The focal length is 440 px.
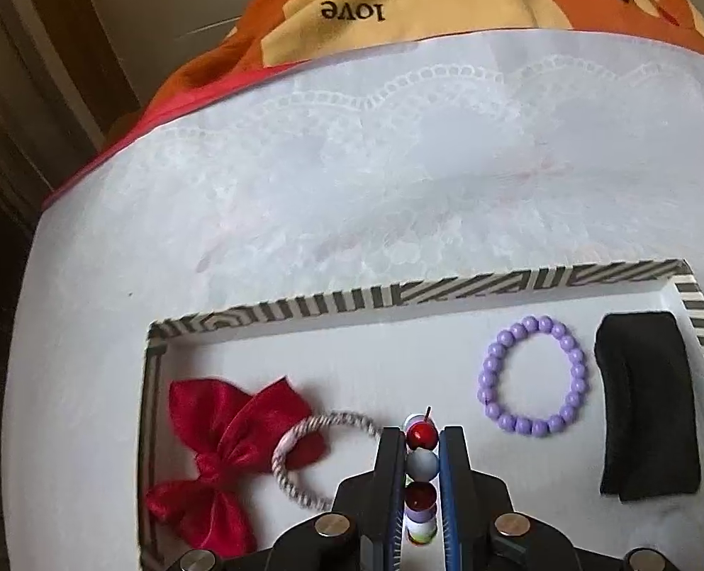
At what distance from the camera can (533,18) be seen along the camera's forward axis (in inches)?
11.58

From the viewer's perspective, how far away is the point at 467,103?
11.35 inches

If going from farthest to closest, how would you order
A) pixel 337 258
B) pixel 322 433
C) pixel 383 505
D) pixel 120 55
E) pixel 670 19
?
pixel 120 55, pixel 670 19, pixel 337 258, pixel 322 433, pixel 383 505

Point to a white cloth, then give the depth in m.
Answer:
(424, 172), 0.284 m

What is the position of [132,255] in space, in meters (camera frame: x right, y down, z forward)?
(-0.168, -0.026, 0.303)

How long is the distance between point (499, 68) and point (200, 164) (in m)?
0.233

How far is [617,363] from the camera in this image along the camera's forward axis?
20.2 centimetres

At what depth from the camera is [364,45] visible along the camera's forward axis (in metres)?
0.313

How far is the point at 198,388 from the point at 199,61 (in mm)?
280

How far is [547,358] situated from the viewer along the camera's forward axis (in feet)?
0.751

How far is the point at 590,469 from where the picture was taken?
7.57 inches

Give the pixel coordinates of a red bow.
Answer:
(218, 455)

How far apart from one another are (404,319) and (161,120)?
0.249 m

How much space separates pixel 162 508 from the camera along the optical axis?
189 mm

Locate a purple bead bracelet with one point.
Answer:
[534, 375]

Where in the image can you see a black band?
(647, 413)

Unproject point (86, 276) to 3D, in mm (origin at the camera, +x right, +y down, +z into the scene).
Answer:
(-216, -12, 305)

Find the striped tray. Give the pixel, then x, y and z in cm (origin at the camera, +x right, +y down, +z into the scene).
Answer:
(424, 296), at (3.9, 0.6, 23.6)

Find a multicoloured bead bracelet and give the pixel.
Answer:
(422, 462)

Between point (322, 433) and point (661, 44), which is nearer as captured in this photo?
point (322, 433)

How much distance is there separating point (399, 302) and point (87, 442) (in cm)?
22.8

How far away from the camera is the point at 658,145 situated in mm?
279

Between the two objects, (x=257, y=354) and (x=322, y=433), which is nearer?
(x=322, y=433)
